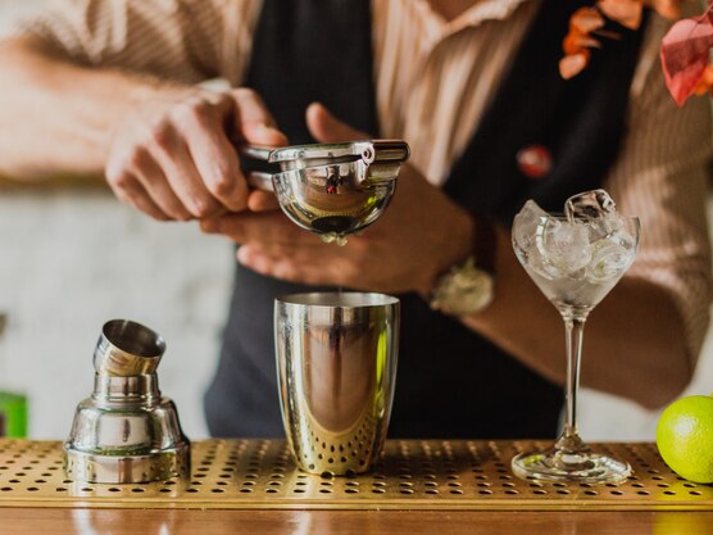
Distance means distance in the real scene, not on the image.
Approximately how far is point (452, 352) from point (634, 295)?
0.31m

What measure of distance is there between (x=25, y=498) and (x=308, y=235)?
0.53 meters

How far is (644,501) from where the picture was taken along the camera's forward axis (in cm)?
92

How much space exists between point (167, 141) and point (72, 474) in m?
0.39

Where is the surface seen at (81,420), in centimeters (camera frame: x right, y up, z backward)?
(-27, -15, -98)

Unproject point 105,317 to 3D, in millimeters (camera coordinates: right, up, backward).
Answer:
(-632, -126, -2543)

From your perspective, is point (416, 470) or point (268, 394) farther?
point (268, 394)

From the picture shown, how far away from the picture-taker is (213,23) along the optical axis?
5.66 feet

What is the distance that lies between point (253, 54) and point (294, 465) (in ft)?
2.89

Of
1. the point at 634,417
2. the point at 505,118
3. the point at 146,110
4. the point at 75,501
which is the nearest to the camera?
the point at 75,501

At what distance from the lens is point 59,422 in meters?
2.61

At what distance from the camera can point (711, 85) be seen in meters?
0.93

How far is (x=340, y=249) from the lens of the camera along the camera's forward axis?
1.36 meters

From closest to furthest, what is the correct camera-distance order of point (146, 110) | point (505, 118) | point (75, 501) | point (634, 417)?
point (75, 501) < point (146, 110) < point (505, 118) < point (634, 417)

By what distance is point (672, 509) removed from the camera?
2.98 feet

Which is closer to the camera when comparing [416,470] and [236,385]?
[416,470]

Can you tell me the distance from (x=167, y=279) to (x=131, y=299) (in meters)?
0.11

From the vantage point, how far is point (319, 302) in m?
1.05

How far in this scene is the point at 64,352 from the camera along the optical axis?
2573 millimetres

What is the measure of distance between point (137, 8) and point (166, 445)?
97cm

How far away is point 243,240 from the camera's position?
128cm

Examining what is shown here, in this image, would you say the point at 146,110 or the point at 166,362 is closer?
the point at 146,110

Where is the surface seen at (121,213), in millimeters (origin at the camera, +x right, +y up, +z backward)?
(-585, 134, -2508)
